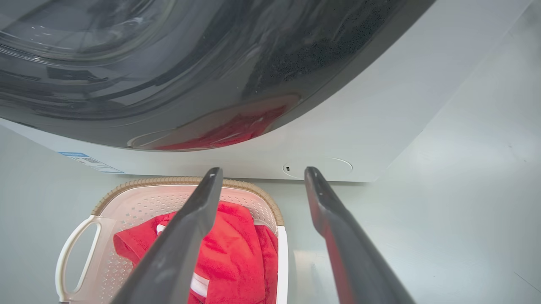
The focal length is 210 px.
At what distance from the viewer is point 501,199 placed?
1.052 ft
